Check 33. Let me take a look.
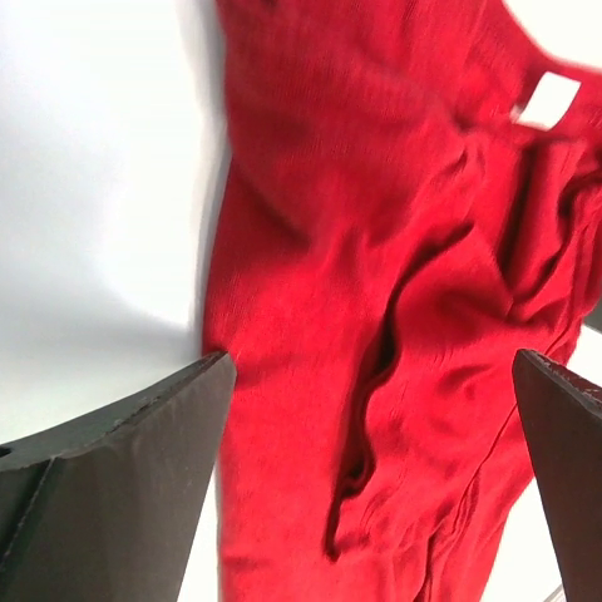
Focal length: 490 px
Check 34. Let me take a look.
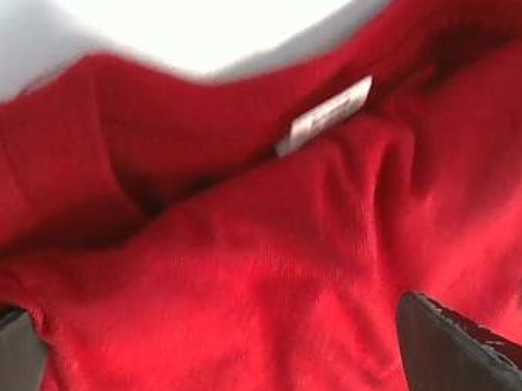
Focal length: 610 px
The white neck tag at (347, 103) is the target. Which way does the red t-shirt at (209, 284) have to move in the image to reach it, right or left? right
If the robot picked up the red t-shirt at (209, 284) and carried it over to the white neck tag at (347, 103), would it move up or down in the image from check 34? up
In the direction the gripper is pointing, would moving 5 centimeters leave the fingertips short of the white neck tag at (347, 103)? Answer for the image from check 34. no
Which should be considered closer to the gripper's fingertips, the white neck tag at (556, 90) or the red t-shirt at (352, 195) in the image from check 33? the red t-shirt
